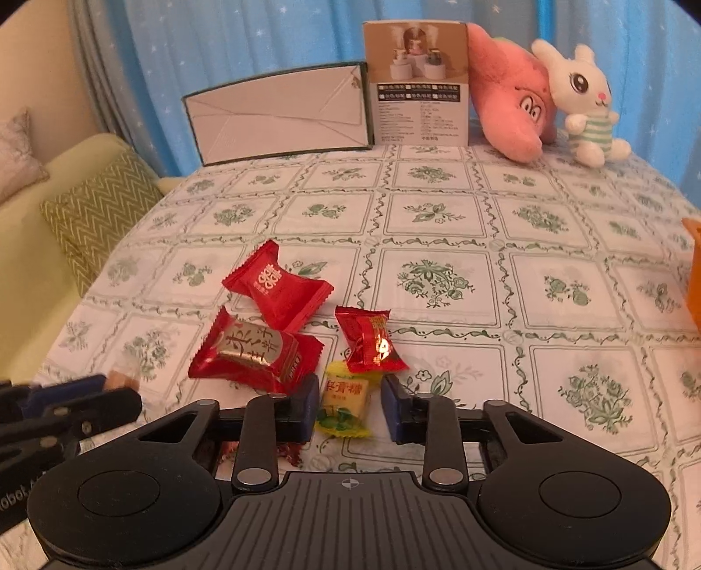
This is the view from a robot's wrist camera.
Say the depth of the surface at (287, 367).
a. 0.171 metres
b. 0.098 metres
a
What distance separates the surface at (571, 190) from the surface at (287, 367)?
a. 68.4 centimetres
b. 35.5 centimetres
b
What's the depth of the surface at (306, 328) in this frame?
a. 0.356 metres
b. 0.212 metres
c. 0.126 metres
b
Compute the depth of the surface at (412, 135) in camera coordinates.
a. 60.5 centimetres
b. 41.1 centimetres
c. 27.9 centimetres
b
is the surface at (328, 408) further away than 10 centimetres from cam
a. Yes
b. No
a
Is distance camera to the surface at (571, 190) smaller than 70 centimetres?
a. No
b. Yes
b
